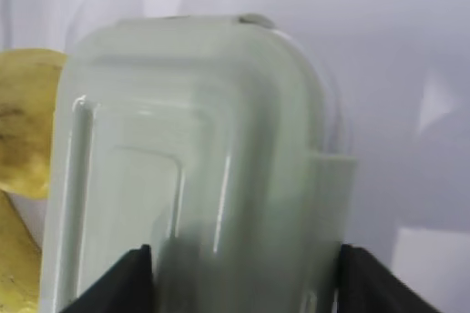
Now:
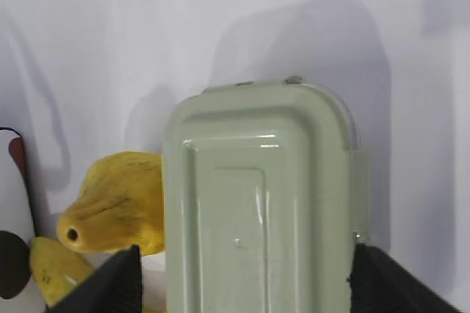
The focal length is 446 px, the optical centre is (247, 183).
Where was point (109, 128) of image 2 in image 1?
[54, 12]
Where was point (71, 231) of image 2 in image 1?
out of view
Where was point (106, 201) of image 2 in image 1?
out of view
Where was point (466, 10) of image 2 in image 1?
out of view
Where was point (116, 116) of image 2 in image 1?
out of view
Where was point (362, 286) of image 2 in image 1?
on the gripper
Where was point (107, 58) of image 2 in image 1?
out of view
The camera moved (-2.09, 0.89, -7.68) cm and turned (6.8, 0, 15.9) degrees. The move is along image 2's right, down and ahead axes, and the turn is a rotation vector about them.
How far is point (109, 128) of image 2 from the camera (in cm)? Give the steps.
Same point in image 1: (54, 12)
Lens distortion: small
Corrected for the turn = (54, 12) rotated by (-6.8, 0, -15.9) degrees = (29, 126)
Shift in x = 29 - 109 = -80 px
Pixels from centre = 29 - 247 = -218 px
Depth = (focal length * move right - pixels from centre * move ahead) / shift = (446 * (-2.09) - (-218) * (-7.68)) / (-80) = (-932.14 - 1674.24) / (-80) = -2606.38 / (-80) = 32.6 cm
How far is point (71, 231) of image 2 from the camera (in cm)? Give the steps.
Same point in image 1: out of view, so can't triangulate
Estimated depth ≈ 22.7 cm
